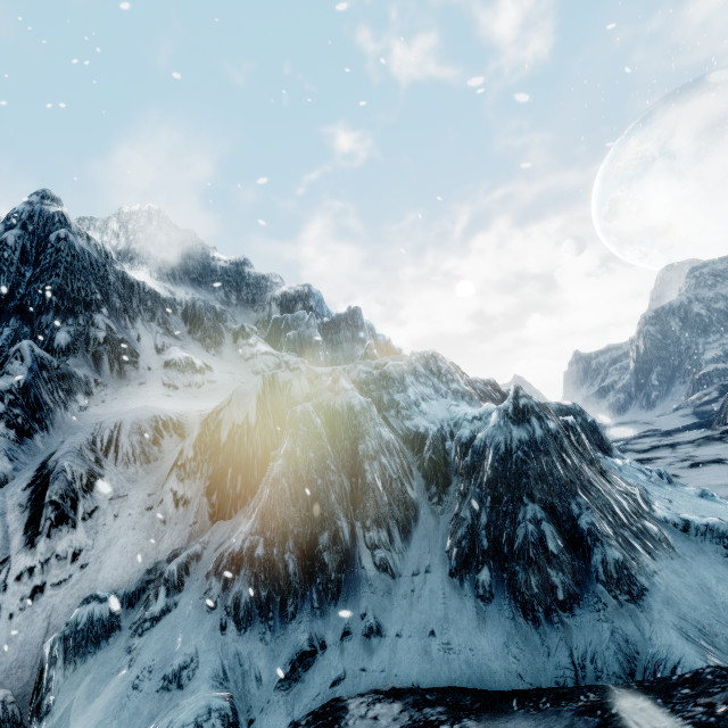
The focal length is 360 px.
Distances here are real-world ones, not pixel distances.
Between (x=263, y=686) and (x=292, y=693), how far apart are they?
36 cm

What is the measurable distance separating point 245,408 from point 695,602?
722 cm

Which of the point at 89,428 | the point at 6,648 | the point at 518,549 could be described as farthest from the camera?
the point at 89,428

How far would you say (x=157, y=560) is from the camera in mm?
6176

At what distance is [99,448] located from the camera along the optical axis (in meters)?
7.93

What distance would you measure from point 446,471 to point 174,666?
457cm

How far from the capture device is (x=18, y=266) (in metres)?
16.2

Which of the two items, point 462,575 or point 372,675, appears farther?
point 462,575

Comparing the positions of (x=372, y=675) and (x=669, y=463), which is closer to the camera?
(x=372, y=675)

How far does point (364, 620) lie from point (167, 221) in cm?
3852

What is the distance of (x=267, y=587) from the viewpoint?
509 centimetres

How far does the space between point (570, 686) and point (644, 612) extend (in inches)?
44.9

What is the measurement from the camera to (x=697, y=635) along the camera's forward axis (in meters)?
3.51

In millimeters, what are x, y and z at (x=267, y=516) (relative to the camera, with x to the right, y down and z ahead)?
(-1543, 2456, 5844)

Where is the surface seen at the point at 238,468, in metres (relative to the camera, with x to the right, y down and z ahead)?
(-2.38, 1.97, 6.91)

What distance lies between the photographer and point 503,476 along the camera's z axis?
17.4 ft

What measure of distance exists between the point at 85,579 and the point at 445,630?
5.56 metres

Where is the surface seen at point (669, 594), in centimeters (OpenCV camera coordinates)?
(331, 250, 395)

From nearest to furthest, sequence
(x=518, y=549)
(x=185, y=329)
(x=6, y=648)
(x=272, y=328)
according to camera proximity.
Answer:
(x=518, y=549)
(x=6, y=648)
(x=185, y=329)
(x=272, y=328)

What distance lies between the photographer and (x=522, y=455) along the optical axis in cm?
529

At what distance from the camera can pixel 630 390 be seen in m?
72.7

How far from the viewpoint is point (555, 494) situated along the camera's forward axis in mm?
4926

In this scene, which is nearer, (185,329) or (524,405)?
(524,405)
